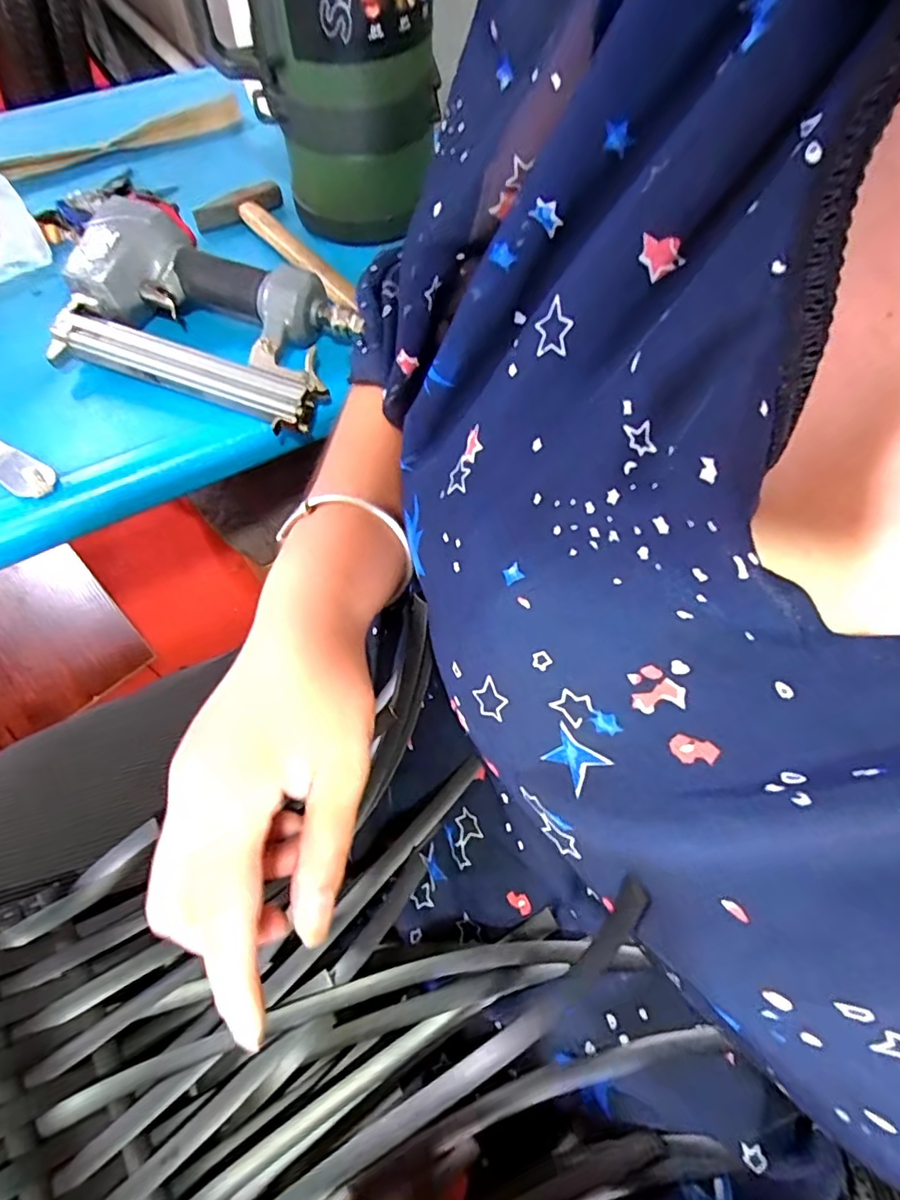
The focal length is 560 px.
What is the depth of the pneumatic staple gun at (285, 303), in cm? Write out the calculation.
Edges: (73, 245), (357, 337)
Actual size ≈ 24.3 cm
Size in the image = √((357 − 73)² + (337 − 245)²) = 299 px
Depth = focal length × actual size / size in the image = 560 × 24.3 / 299 = 45.5 cm
